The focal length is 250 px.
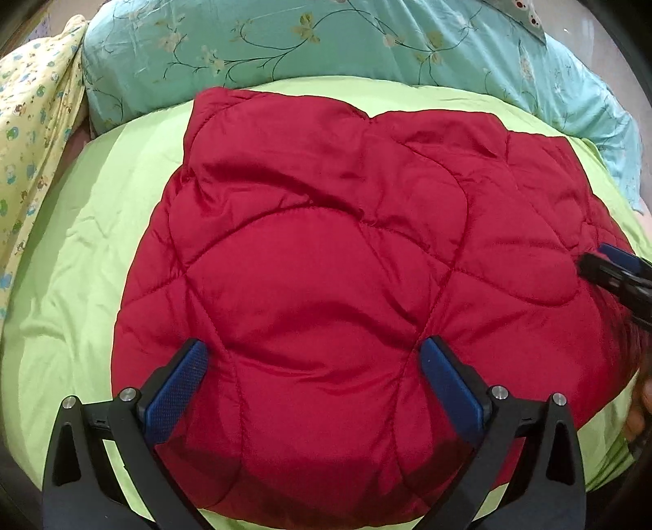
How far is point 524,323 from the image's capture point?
0.295ft

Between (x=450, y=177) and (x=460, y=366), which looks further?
(x=450, y=177)

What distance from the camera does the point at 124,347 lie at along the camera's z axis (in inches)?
3.77

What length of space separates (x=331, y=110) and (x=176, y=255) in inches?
5.16

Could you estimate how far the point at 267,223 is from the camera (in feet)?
0.375

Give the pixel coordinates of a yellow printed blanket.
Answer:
(29, 134)

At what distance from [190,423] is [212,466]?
0.022m

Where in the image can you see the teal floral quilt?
(326,45)

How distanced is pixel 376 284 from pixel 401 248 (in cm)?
2.2

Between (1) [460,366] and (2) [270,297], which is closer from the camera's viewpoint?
(1) [460,366]

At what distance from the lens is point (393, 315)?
10.0cm

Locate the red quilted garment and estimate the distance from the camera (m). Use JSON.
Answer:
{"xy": [326, 261], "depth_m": 0.105}

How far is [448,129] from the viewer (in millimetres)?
153

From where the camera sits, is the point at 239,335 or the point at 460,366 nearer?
the point at 460,366

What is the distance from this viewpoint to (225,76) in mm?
352

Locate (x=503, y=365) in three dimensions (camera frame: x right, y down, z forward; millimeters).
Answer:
(86, 45, 84)

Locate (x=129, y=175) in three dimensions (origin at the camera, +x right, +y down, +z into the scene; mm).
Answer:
(-277, -136, 282)

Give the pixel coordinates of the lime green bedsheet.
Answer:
(81, 252)

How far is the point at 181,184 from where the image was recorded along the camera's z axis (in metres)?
0.135

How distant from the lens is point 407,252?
0.108 meters

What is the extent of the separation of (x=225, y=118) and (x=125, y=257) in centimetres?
17.7
